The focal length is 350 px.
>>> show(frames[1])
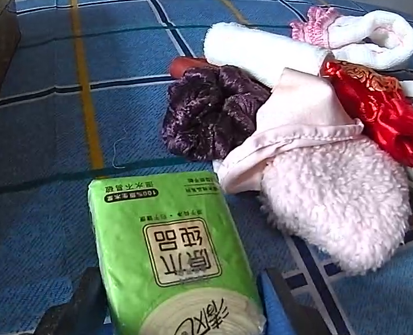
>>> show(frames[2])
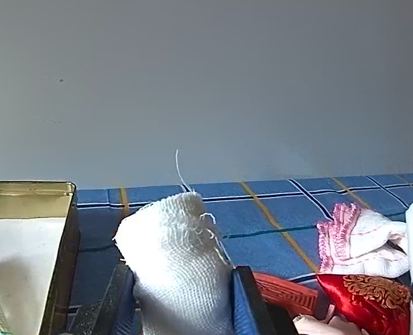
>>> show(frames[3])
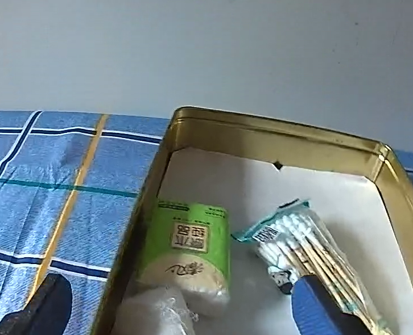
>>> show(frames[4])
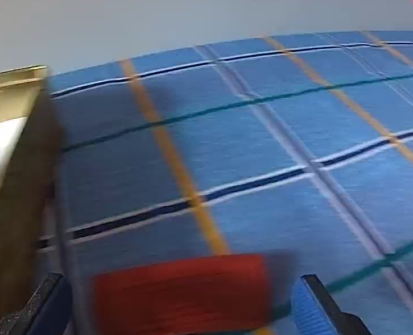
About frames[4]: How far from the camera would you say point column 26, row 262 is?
0.144 m.

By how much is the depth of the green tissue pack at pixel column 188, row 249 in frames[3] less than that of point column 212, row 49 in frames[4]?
0.144 m.

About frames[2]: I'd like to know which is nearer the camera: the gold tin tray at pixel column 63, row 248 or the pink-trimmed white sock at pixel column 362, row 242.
The gold tin tray.

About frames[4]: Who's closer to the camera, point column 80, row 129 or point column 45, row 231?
Point column 45, row 231.

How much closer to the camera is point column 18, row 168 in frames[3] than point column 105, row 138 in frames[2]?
0.126 m.

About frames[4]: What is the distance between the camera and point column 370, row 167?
0.208 m.

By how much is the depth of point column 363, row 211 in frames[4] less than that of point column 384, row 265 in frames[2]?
0.084 m.

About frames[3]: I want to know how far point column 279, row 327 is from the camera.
0.181 m.

